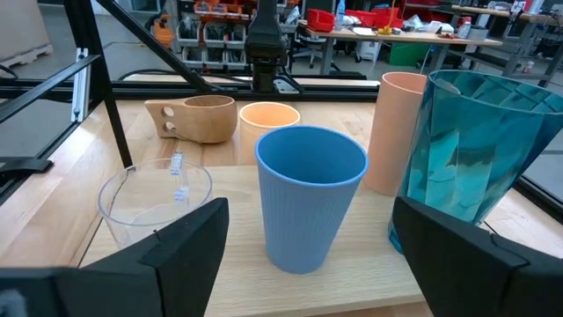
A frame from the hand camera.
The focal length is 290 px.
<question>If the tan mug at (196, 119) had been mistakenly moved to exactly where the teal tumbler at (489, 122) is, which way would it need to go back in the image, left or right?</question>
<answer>Left.</answer>
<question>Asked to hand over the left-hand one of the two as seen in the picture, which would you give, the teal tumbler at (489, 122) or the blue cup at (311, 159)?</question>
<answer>The blue cup.</answer>
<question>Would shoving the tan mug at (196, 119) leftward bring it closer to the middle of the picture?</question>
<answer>No.</answer>
